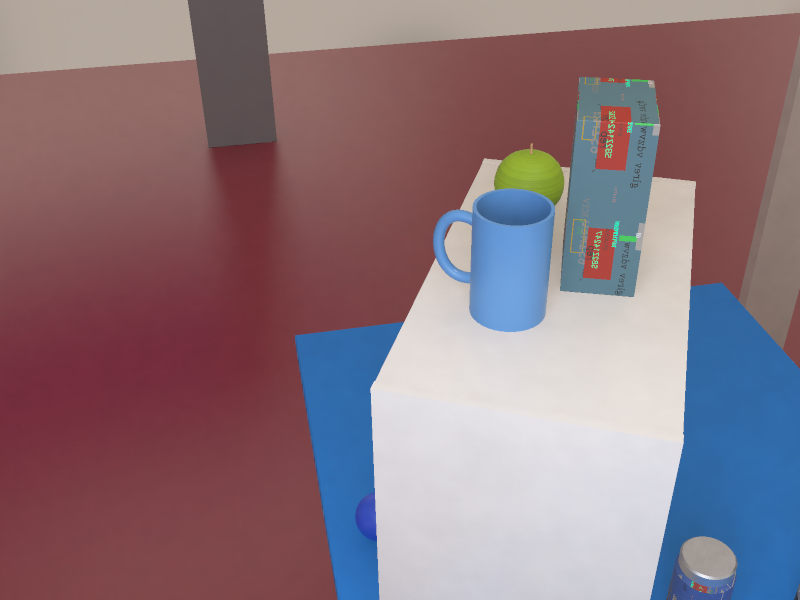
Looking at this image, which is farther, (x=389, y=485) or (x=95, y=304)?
(x=95, y=304)

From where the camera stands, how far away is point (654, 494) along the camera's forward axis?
683 millimetres

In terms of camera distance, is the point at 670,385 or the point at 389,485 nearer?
the point at 670,385

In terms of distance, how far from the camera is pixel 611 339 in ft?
2.476

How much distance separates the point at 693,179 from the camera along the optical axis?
3730 millimetres

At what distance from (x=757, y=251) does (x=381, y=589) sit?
1.671 metres

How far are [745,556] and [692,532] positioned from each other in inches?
2.44

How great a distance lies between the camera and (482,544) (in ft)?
2.514

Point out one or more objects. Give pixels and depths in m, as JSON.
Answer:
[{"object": "box", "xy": [609, 185], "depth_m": 0.750}, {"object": "jar", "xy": [703, 571], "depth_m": 0.899}]

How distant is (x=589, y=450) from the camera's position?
0.678m

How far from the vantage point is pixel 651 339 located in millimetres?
754

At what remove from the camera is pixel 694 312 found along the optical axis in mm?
1434

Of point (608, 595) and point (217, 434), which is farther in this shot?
point (217, 434)

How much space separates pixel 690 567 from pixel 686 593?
3.2cm

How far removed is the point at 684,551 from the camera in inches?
36.21

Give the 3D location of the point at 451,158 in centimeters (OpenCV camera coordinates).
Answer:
(22.2, -60.9, 392.9)

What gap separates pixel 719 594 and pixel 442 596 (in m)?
0.291

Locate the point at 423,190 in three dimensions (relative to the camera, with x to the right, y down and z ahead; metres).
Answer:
(0.095, -0.442, 3.684)
